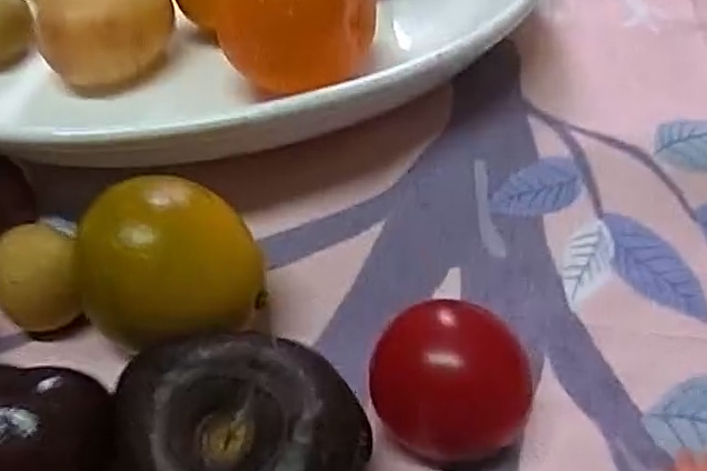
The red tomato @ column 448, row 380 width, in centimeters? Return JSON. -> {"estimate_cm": 3.2}
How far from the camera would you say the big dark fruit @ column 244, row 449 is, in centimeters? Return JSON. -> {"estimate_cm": 11.8}
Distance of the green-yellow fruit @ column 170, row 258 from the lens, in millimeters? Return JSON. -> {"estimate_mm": 134}
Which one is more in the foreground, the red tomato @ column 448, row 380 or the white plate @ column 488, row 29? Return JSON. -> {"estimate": "red tomato"}
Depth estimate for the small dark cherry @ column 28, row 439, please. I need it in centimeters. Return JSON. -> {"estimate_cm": 12.2}
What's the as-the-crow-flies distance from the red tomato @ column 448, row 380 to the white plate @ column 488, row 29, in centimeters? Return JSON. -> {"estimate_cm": 10.0}
